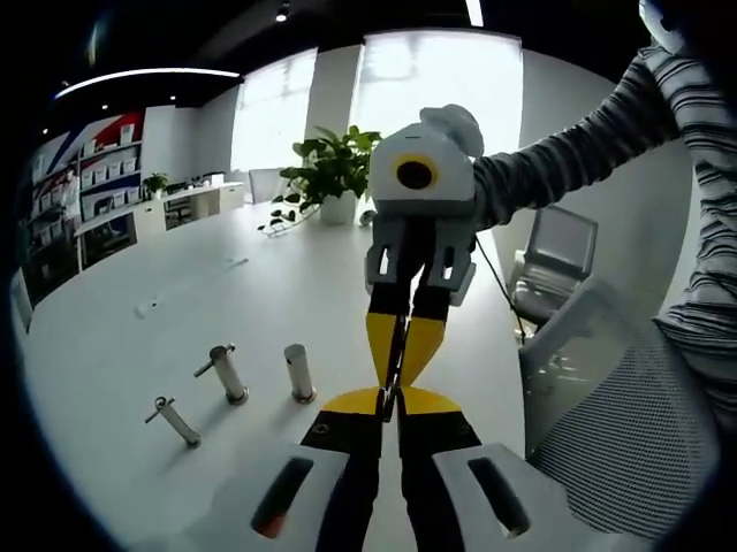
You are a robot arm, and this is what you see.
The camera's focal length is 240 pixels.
1. Given the point at (290, 117) and the point at (582, 315), return the one closer to the camera.
The point at (582, 315).
2. nearer the camera? the point at (420, 73) or the striped sleeve @ (576, 161)
The striped sleeve @ (576, 161).
3. What's the distance to the point at (363, 316) from the camera position (m)?
0.37 metres.
4. Is the separation between the point at (234, 181) and the camera under 8 metres?
Yes.
